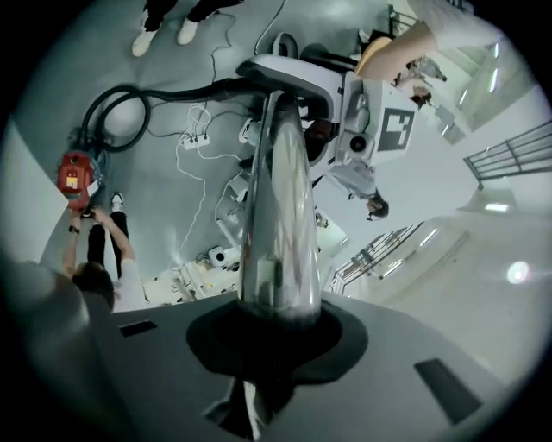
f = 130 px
Operator: Where along the depth axis is the spot at pixel (238,104), counting from the camera?
Robot: About 933mm from the camera.
Operator: what is distance between the spot at pixel (181,136) and the spot at pixel (238,104)
Robot: roughly 590mm
Operator: I'd like the distance from the camera to the spot at pixel (181,136).
Robot: Roughly 812mm from the viewpoint.
